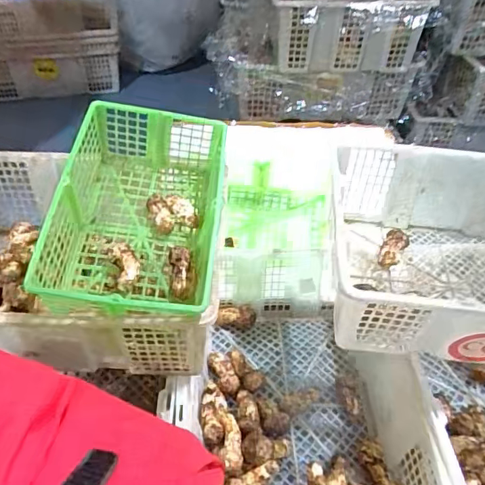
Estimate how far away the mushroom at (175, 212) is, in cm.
74.8
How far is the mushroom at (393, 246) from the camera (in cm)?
85.1
